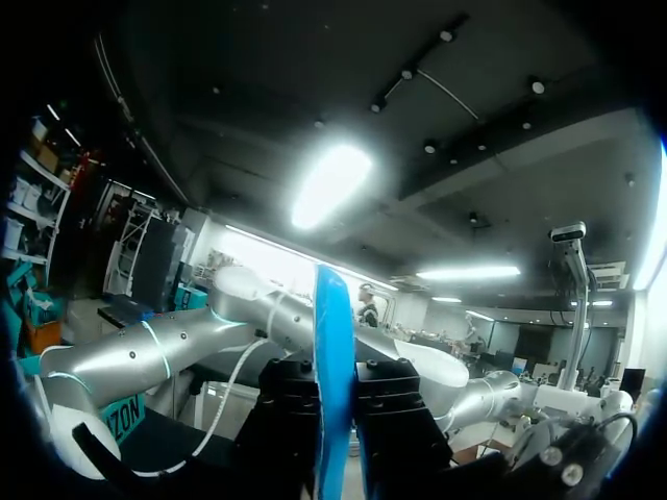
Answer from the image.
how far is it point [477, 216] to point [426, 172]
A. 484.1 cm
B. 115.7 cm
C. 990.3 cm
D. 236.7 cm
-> B. 115.7 cm
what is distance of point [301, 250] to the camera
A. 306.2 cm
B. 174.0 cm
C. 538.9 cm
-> C. 538.9 cm
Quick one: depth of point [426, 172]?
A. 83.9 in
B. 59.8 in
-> A. 83.9 in
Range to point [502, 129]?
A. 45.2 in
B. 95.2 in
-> A. 45.2 in
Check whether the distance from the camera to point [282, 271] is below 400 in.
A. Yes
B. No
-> A. Yes
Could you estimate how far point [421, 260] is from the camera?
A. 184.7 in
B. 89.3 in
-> A. 184.7 in
